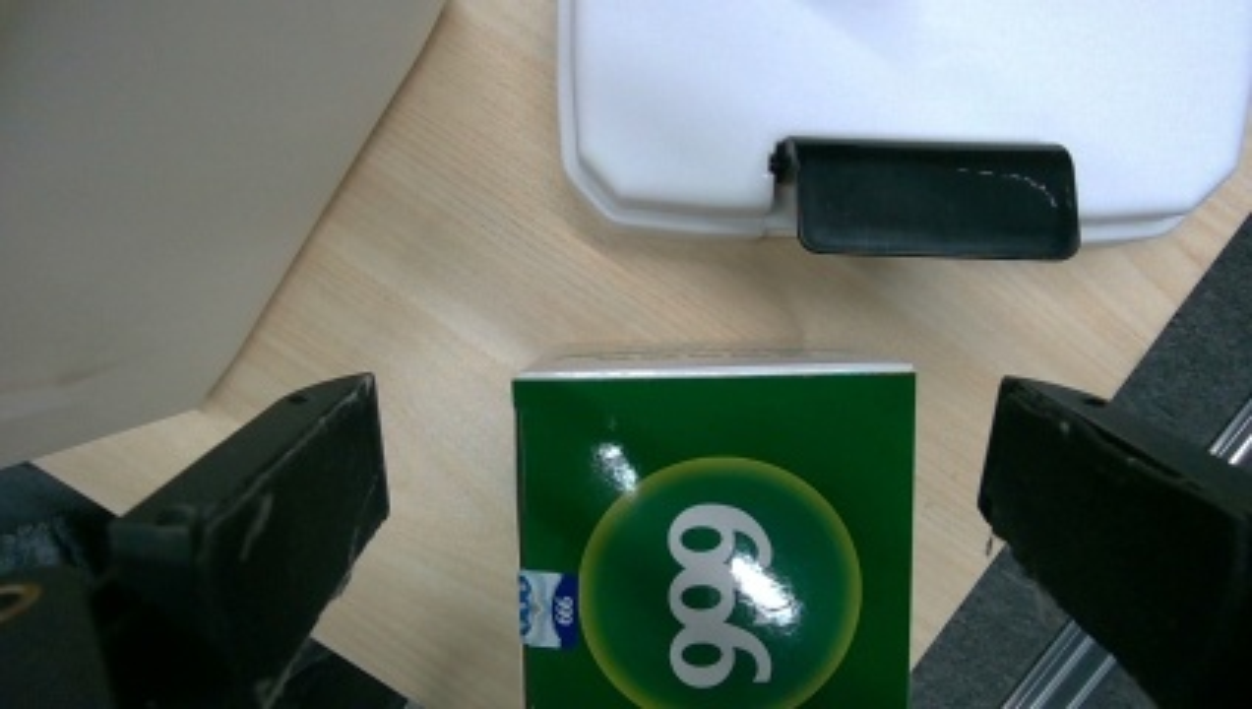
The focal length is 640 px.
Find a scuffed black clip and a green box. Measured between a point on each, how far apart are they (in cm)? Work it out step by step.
Scuffed black clip: pixel (955, 199), depth ≈ 15.1 cm
Green box: pixel (716, 465), depth ≈ 12.1 cm
Gap in the image plane ≈ 8.4 cm
Depth gap = 15.1 − 12.1 = 3.0 cm
Distance = √(gap in the image plane² + depth gap²) = √(8.4² + 3.0²) = 8.9 cm
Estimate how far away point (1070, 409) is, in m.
0.077
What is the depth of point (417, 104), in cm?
19.1
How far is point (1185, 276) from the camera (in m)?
0.194
